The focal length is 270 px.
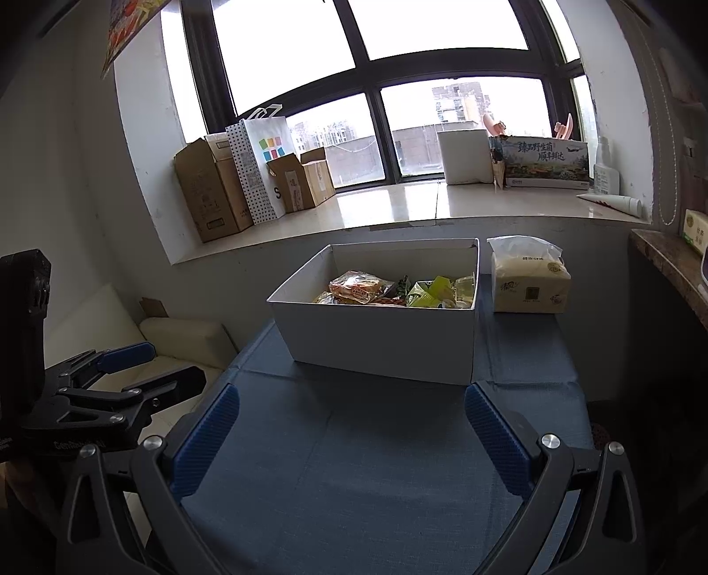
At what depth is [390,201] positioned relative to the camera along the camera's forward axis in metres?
0.726

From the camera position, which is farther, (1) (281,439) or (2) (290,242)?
(2) (290,242)

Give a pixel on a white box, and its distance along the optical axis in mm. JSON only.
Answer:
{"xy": [380, 345], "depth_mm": 338}

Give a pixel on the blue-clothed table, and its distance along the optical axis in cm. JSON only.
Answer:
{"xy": [354, 464], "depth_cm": 26.8}

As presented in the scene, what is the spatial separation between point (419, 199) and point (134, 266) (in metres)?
1.223

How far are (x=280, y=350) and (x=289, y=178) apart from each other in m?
0.662

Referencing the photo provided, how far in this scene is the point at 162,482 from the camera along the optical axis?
0.048 metres

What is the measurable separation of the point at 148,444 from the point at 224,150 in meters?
1.015

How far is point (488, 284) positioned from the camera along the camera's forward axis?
0.494 m

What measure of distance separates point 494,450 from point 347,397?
29.3 cm

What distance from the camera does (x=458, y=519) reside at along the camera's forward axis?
0.601 ft

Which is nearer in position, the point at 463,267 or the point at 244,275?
the point at 463,267

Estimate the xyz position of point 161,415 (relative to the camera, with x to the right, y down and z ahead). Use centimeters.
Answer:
(-66.6, 39.0, 74.4)

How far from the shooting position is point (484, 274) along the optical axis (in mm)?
526

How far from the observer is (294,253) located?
2.150 ft

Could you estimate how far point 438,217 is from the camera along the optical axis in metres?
0.507

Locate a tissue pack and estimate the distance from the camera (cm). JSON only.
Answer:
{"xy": [529, 283], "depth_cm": 36.1}

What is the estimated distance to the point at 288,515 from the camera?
0.224 m

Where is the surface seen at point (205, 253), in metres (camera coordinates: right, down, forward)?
(-0.465, -0.171, 0.787)

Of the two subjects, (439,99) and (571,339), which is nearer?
(571,339)
